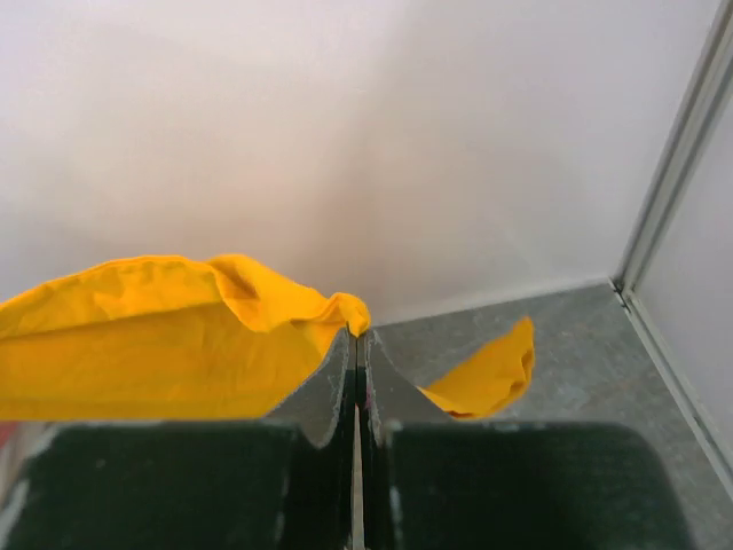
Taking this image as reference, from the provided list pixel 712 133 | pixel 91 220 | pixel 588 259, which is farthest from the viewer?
pixel 588 259

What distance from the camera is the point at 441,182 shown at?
54.7 cm

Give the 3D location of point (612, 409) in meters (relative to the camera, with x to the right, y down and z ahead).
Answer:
(0.328, 0.177, 0.587)

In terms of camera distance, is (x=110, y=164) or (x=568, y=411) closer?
(x=110, y=164)

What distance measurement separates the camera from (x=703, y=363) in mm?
568

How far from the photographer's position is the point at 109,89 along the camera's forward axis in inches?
16.86

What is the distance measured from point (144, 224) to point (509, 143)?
451 millimetres

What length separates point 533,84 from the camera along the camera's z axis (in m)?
0.457

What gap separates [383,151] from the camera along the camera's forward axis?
0.507 meters

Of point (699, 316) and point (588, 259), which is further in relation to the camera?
point (588, 259)

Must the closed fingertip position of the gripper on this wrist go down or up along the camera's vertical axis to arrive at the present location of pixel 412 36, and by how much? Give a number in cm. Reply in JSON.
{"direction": "up", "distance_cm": 24.4}

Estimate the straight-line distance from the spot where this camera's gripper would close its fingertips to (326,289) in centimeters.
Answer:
53.7

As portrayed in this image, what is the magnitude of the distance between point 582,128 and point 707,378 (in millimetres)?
360

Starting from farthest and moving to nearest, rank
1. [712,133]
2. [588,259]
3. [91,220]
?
[588,259]
[91,220]
[712,133]

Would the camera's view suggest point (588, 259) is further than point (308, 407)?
Yes

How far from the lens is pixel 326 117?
46.9cm

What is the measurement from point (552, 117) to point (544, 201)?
12.6 centimetres

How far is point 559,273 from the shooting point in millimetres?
700

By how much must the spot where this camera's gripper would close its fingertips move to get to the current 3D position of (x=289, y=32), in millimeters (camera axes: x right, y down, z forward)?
(-66, -242, 255)

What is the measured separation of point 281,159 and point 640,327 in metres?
0.565

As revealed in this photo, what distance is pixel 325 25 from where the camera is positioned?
15.83 inches

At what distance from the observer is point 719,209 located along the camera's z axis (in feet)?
1.603

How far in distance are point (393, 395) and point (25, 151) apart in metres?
0.547

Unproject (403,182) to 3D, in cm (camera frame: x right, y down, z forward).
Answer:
(4.7, -11.3, 54.2)

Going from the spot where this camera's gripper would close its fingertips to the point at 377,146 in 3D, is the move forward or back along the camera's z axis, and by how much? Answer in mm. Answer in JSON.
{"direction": "forward", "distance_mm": 352}

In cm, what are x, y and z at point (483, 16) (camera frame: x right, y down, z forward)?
(10.9, -23.7, 40.6)

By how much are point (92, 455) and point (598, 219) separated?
0.686m
